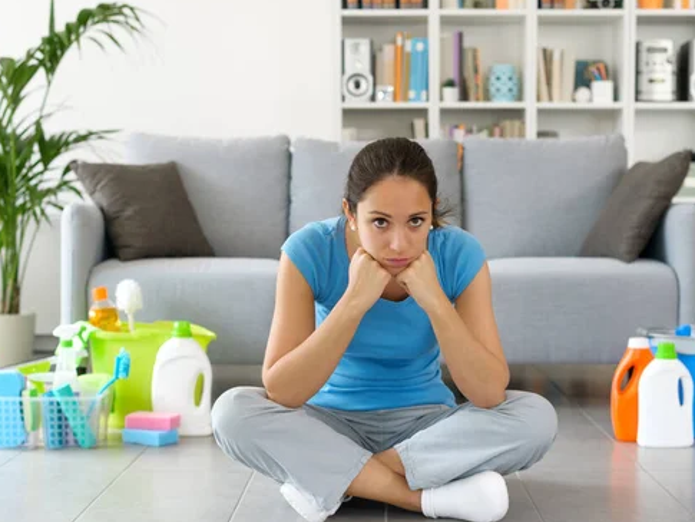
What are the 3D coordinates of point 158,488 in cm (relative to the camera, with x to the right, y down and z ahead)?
(-40, 48, 228)

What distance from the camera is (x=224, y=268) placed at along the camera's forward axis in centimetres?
339

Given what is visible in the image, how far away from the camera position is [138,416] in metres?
2.80

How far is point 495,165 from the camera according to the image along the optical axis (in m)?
3.98

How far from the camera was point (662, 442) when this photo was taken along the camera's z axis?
2693 millimetres

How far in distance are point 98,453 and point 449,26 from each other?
10.9 ft

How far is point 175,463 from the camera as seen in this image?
2535mm

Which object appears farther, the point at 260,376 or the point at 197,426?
the point at 260,376

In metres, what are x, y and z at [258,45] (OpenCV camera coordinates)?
(-0.43, -1.03, 5.12)

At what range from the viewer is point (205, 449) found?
106 inches

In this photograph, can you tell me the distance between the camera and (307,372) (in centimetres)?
193

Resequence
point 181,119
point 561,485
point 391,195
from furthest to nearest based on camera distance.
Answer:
1. point 181,119
2. point 561,485
3. point 391,195

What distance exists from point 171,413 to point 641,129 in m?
3.31

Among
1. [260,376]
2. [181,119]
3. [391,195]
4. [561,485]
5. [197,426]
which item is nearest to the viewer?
[391,195]

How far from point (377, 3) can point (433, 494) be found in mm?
3493

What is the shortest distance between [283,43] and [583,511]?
351cm

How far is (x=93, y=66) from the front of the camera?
5063mm

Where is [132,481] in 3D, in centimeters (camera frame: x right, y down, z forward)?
(-47, 48, 234)

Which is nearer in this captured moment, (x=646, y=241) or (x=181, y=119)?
(x=646, y=241)

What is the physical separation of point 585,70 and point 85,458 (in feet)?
11.4

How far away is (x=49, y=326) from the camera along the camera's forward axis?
4.91 meters

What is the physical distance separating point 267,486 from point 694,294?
1654 mm

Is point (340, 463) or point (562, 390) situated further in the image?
point (562, 390)
